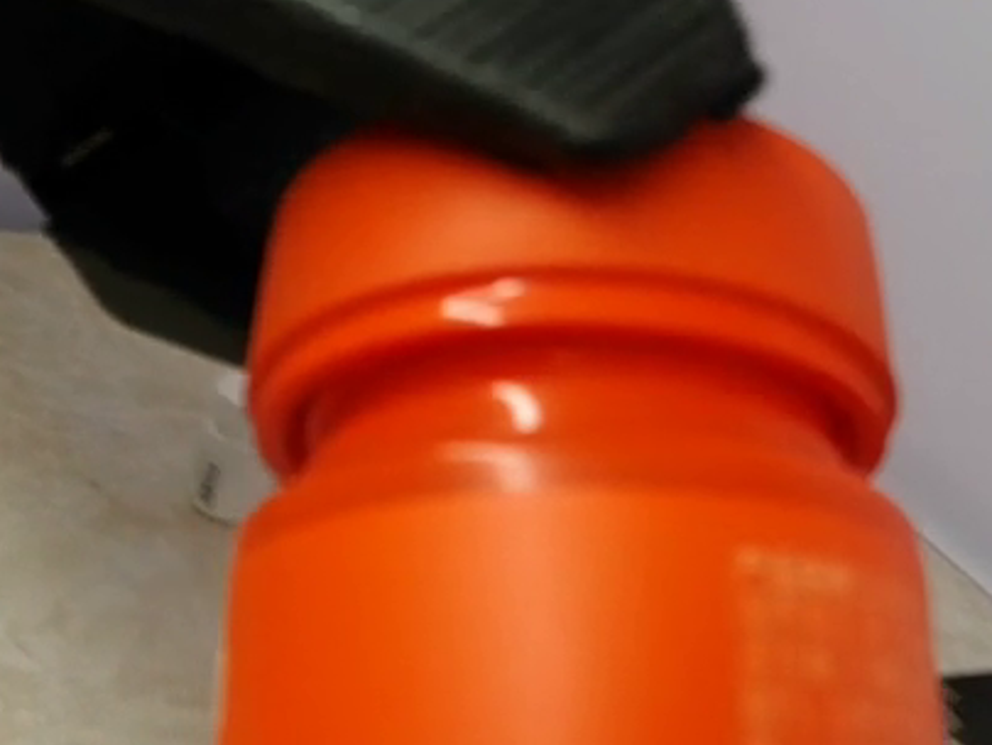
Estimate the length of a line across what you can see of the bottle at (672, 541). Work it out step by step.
Real size ≈ 4.4 cm
Edges: (241, 541), (914, 541)
Apparent size = 914 − 241 = 673 px
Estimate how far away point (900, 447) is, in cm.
77.0
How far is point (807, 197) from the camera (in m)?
0.09
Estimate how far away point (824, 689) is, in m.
0.07
